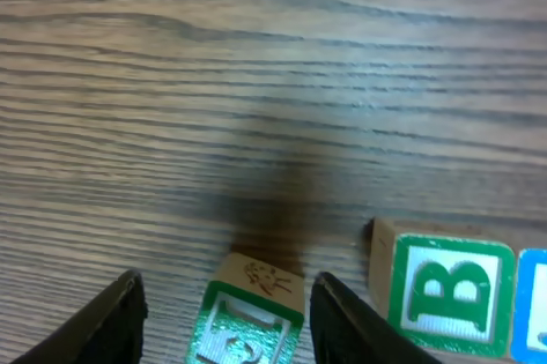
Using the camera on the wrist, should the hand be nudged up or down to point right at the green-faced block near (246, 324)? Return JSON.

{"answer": "down"}

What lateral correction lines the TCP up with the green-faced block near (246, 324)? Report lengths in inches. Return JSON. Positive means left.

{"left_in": -0.2}

